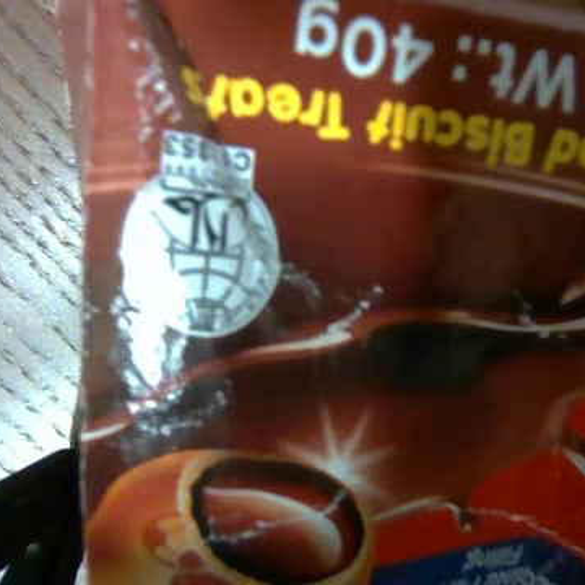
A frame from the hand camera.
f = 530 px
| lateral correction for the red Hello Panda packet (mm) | right: 10 |
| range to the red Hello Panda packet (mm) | 41 |
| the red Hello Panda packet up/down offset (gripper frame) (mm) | up: 60 |
